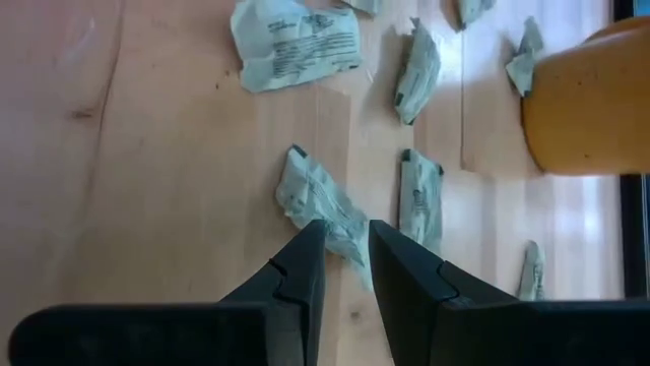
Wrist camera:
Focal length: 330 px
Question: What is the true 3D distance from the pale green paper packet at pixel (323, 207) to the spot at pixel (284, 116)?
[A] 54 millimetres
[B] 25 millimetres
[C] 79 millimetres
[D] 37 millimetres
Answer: [D] 37 millimetres

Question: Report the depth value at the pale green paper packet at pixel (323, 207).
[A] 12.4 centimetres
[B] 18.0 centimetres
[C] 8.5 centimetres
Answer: [A] 12.4 centimetres

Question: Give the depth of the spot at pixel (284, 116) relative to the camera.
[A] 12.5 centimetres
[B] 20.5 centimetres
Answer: [A] 12.5 centimetres

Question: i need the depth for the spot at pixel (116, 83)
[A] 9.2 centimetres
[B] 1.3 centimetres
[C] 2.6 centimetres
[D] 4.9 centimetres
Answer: [A] 9.2 centimetres

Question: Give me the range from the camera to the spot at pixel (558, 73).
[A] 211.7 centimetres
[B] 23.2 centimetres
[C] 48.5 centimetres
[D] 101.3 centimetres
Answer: [B] 23.2 centimetres

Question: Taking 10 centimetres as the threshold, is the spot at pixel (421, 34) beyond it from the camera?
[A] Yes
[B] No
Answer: [A] Yes

